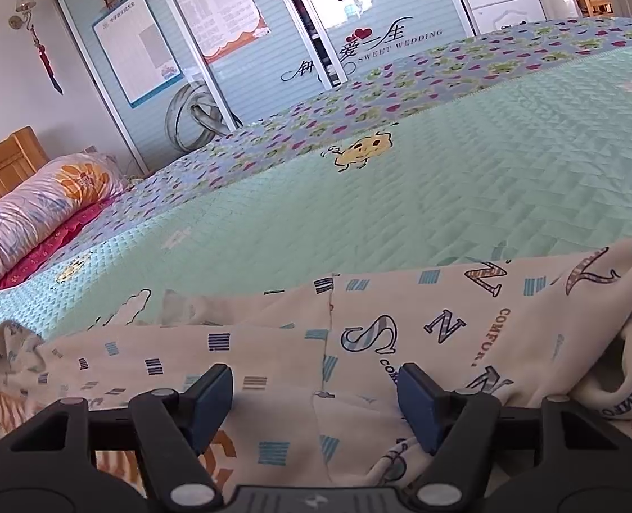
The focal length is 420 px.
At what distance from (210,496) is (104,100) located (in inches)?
107.11

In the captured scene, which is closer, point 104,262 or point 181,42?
point 104,262

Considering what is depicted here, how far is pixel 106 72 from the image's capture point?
2.147 meters

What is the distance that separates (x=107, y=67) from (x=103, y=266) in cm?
214.7

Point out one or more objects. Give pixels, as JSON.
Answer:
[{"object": "garment", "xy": [374, 334]}]

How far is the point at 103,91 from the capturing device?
7.231 ft

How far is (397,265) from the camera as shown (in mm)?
238

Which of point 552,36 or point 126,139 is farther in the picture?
point 126,139

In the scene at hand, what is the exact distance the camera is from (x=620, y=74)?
1.147 ft

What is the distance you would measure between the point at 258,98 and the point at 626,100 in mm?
2056

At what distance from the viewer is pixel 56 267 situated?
0.815 metres

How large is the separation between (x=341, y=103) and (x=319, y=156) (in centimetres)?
41.4

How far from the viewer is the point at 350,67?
1945 mm

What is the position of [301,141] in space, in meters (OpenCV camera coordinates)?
(-0.026, -0.200, 0.712)

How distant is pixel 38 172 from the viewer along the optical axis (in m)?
1.277

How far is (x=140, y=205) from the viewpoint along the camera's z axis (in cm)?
96.8

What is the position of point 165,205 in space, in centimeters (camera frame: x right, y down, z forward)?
(-30.5, -10.4, 81.0)

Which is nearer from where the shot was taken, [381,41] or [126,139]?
[381,41]
